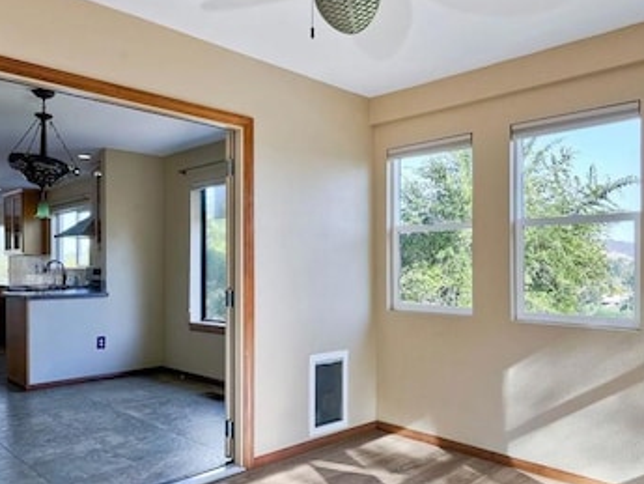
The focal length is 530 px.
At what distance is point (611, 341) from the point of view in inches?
111

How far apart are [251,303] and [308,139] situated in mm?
1192

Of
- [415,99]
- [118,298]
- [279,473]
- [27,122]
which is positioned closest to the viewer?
[279,473]

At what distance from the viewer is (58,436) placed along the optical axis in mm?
3997

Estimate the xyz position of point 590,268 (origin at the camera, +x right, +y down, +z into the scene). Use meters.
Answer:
(1.56, 0.15, 2.99)

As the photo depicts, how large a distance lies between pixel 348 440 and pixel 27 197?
6818 mm

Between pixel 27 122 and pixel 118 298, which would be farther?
pixel 118 298

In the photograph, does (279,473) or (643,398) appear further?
(279,473)

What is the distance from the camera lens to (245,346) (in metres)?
3.27

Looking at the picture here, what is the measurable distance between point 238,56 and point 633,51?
221cm

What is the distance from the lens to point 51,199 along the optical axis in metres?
7.96

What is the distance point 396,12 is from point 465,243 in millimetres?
1590

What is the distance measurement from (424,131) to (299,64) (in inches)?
39.8

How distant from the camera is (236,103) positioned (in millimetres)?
3288

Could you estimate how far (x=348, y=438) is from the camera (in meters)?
3.79

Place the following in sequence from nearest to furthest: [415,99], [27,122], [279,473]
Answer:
1. [279,473]
2. [415,99]
3. [27,122]

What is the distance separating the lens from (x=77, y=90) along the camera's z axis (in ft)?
8.80

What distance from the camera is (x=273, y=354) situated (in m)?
3.41

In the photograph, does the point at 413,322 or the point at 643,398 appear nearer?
the point at 643,398

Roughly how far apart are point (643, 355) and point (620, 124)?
128 centimetres

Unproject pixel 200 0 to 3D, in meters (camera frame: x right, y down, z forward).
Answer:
(-0.57, -1.15, 2.68)

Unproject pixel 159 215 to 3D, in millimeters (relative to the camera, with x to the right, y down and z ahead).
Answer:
(-1915, -295, 6506)

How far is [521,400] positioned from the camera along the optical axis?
3177 mm
